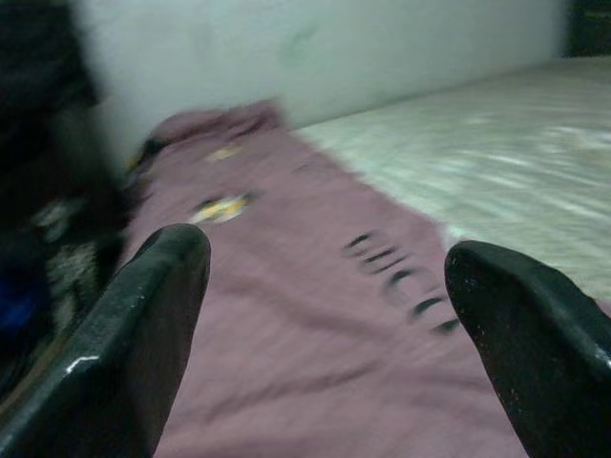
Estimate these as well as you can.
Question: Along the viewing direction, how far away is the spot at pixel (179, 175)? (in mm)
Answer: The camera is 959 mm from the spot at pixel (179, 175).

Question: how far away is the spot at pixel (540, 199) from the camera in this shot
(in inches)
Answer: The depth is 20 in.

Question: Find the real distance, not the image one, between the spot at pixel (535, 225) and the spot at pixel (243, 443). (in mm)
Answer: About 412 mm apart.

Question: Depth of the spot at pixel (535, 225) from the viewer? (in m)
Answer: The camera is 0.46 m from the spot at pixel (535, 225).

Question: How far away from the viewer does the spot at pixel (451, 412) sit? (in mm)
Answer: The depth is 228 mm.

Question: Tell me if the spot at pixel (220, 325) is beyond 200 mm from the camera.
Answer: Yes

